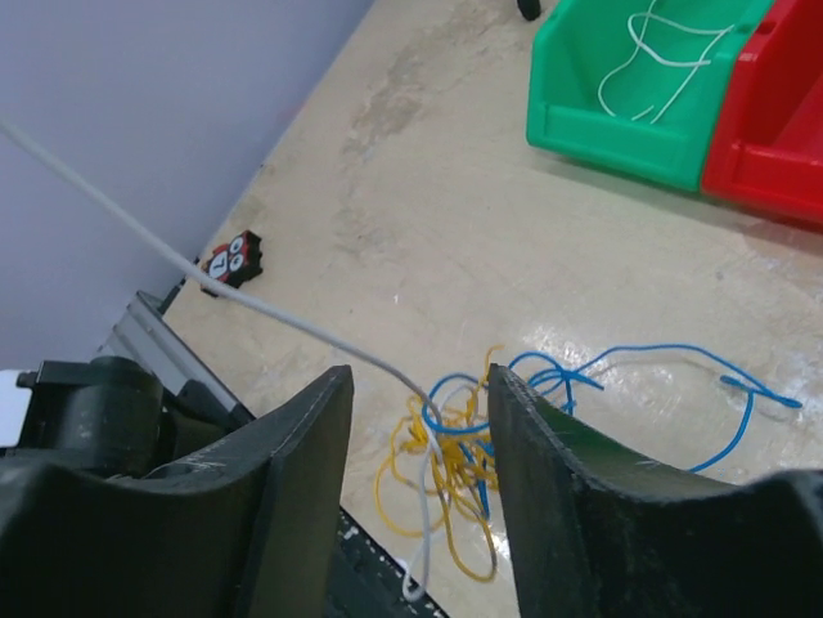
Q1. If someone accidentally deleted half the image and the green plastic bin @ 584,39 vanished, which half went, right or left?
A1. right

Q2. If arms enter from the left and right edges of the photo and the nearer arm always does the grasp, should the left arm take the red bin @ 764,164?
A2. no

